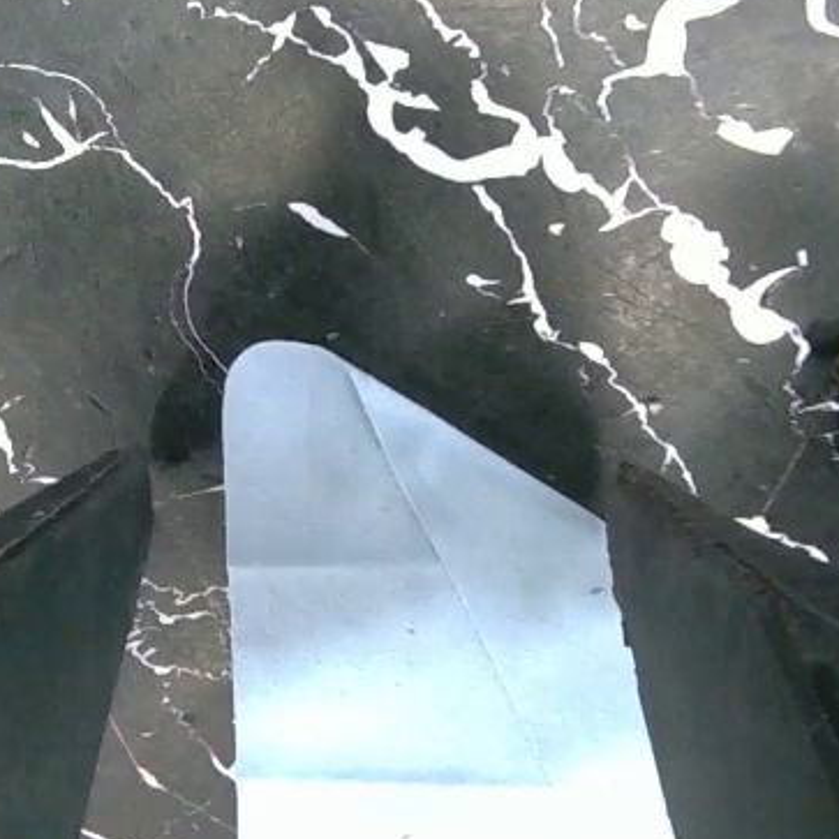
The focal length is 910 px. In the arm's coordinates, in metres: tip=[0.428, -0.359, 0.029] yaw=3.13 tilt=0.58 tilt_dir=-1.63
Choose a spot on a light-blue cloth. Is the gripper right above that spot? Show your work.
Light-blue cloth: pixel (444, 747)
Where the gripper would land: (367, 455)
Gap right in the image ≈ 0.015 m
Gap up in the image ≈ -0.063 m
Image right, in the arm's axes = (cos(yaw), sin(yaw)) = (cos(3.13), sin(3.13)) = (-1.000, 0.012)
Image up, in the arm's axes = (-sin(yaw), cos(yaw)) = (-0.012, -1.000)
Move = gap right · image right + gap up · image up = 0.015 · (-1.000, 0.012) + (-0.063) · (-0.012, -1.000) = (-0.014, 0.063) m
Goal = tip + move = (0.428, -0.359) + (-0.014, 0.063) = (0.414, -0.296) m
Distance to move = √((-0.014)² + 0.063²) = 0.065 m
Lined up (within 0.02 m)? 0.065 ≥ 0.02, so no
